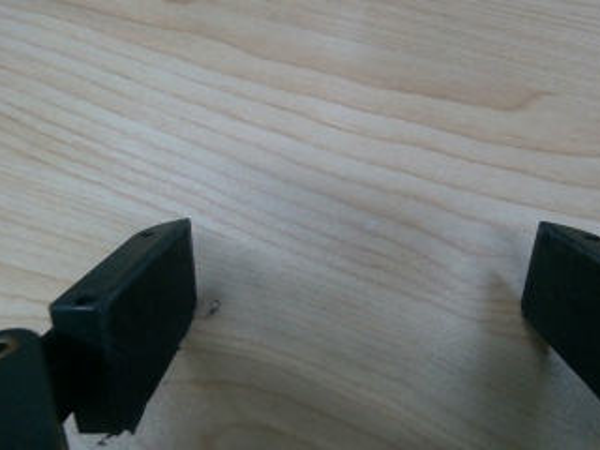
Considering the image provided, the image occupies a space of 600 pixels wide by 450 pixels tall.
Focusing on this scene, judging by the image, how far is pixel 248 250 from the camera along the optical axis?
11.1 centimetres

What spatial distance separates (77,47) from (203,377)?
0.126m

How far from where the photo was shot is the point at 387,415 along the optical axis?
0.302 feet

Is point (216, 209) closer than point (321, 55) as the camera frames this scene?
Yes

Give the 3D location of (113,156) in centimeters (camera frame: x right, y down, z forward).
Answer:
(-5.7, -2.1, 12.7)

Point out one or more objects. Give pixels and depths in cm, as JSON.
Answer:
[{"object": "wooden table", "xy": [372, 113], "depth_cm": 12.9}]

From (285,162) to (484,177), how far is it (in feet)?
0.193

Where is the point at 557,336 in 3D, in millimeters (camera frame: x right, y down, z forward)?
(51, 22, 77)

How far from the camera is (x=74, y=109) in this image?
136 mm

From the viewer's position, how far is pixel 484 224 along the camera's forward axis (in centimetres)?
11.0

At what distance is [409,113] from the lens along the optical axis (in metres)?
0.128

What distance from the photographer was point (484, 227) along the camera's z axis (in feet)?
0.360

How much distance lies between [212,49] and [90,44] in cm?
4.5

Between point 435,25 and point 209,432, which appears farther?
point 435,25

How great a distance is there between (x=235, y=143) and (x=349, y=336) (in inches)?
2.64

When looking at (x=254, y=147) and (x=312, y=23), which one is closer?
(x=254, y=147)

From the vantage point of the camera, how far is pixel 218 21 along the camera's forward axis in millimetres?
152

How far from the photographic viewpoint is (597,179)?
0.115 metres
